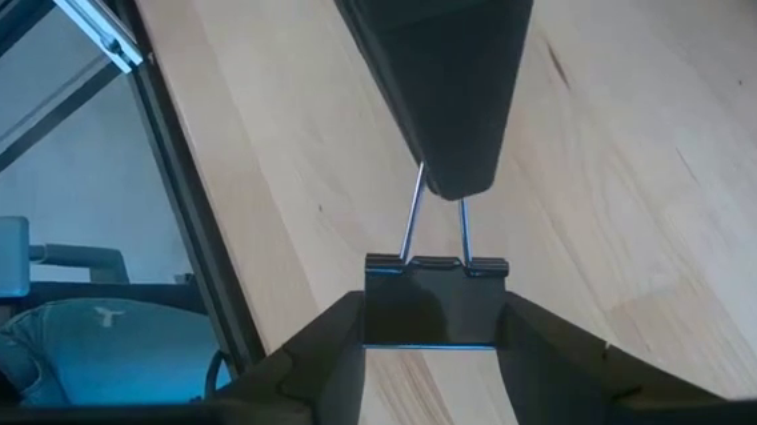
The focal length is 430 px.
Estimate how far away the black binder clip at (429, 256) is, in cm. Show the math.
Physical span ≈ 3.1 cm
Opposite edges: (368, 254), (504, 260)
Apparent span = √((504 - 368)² + (260 - 254)²) = 136 px
Depth = focal length · physical span / apparent span = 430 · 3.1 / 136 = 9.8 cm
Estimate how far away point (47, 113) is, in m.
1.51
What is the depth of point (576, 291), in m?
0.21
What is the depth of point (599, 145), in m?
0.21
